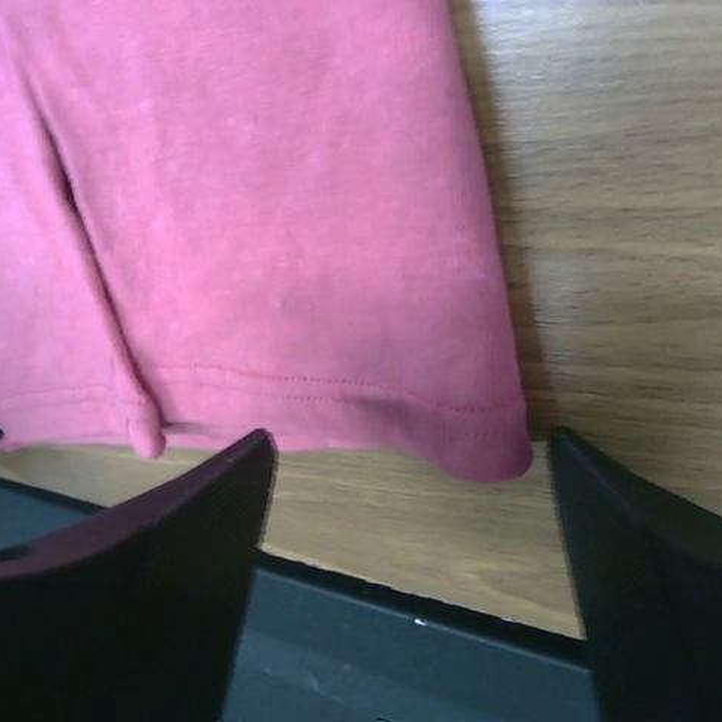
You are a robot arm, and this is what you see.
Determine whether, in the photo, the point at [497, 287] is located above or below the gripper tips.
above

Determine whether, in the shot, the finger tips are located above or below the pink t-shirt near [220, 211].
below

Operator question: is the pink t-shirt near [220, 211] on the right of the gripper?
no

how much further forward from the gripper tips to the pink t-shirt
6 cm

